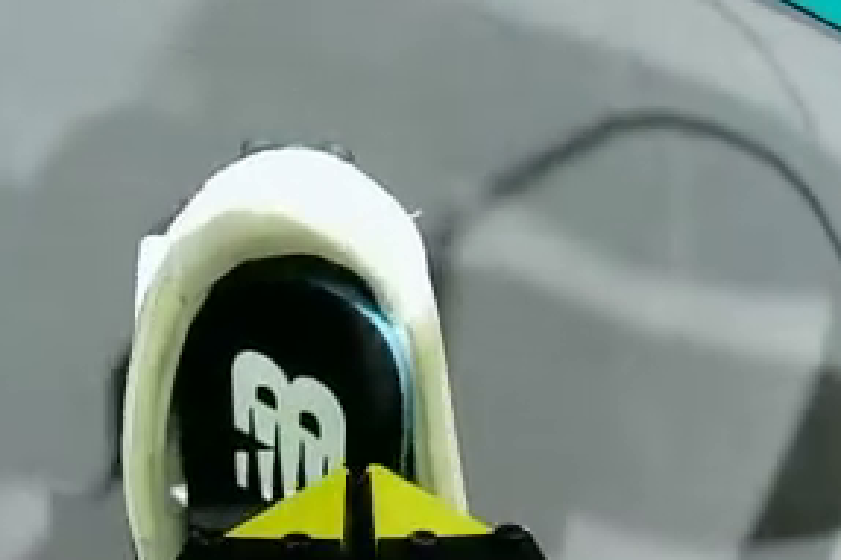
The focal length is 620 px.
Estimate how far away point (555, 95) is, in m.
0.257
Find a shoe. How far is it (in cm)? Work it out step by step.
Pixel: (291, 365)
Endpoints: (124, 405), (440, 342)
Apparent size = √((440 - 124)² + (405 - 342)²) = 322 px
Physical size ≈ 6.9 cm
Depth = focal length × physical size / apparent size = 620 × 6.9 / 322 = 13.3 cm
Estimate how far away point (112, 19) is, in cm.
21.6
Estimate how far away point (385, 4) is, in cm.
24.3
